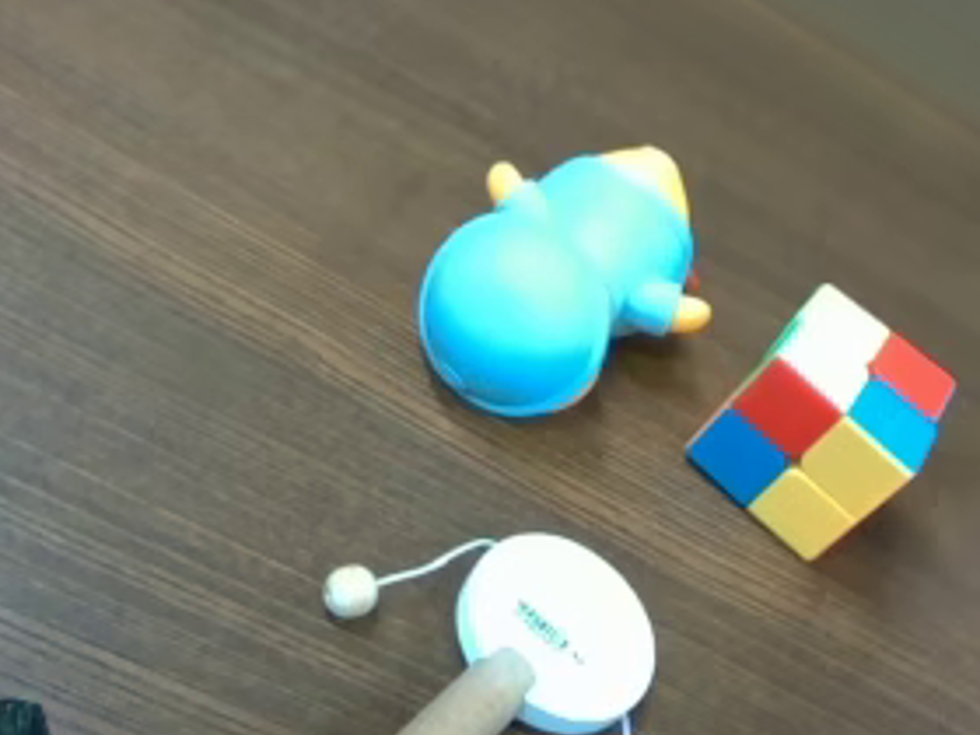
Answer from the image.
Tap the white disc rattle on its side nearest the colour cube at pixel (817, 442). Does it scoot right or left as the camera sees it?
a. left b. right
a. left
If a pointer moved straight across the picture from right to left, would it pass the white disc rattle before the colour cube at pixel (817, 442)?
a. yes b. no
b. no
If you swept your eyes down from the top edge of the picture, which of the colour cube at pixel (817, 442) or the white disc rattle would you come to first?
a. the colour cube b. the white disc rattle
a. the colour cube
